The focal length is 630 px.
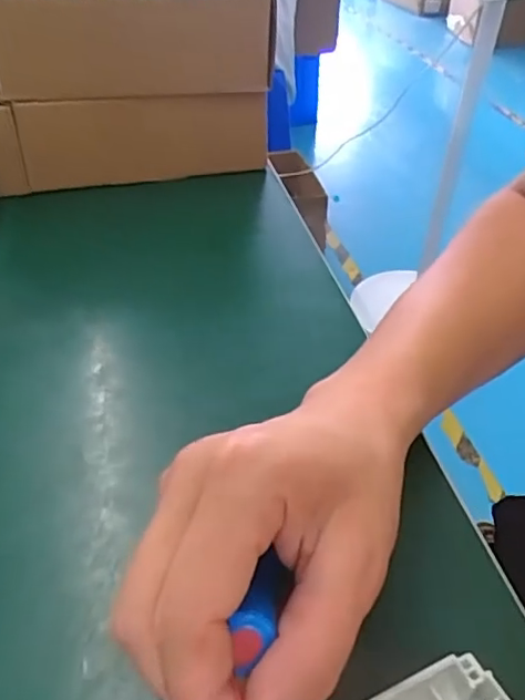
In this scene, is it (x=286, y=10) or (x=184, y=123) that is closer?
(x=184, y=123)

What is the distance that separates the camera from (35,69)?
43.8cm

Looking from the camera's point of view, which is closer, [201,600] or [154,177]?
[201,600]

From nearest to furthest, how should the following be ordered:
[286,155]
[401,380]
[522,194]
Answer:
[401,380] → [522,194] → [286,155]

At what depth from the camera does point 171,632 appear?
0.540 ft

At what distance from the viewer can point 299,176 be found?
142.3 centimetres

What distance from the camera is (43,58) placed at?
43.4 cm

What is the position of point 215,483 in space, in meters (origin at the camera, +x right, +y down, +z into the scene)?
(-0.013, 0.037, 0.177)

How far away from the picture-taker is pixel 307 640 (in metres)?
0.176

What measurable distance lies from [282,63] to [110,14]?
1.428 meters

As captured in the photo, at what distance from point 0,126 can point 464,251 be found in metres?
0.345

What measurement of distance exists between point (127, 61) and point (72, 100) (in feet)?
0.166

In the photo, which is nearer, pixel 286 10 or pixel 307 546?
pixel 307 546

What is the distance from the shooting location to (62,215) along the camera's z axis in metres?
0.491

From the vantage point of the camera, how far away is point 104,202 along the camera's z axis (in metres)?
0.505

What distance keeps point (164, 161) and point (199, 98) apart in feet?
0.200

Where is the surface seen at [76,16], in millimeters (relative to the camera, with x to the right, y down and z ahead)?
(-126, -227, 422)

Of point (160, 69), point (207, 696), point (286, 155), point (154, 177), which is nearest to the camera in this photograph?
point (207, 696)

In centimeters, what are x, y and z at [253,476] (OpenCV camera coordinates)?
(-0.3, 3.6, 17.8)

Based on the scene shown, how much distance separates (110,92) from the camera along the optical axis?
1.509ft

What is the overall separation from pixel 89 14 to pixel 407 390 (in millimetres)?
348

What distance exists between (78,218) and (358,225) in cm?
252.8

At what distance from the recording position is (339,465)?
7.54 inches
